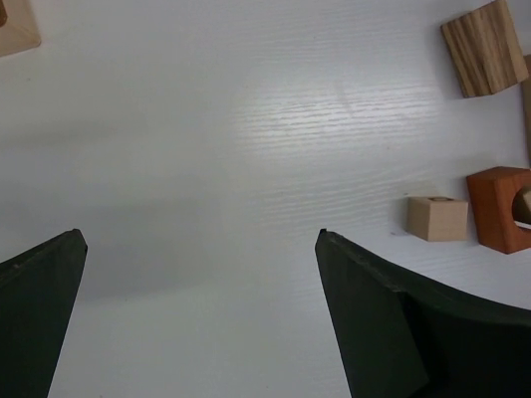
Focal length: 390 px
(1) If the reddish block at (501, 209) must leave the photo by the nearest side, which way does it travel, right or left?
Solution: right
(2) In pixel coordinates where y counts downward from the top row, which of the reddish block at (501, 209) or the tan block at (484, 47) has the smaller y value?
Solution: the tan block
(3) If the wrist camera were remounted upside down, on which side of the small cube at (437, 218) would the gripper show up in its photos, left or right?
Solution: right
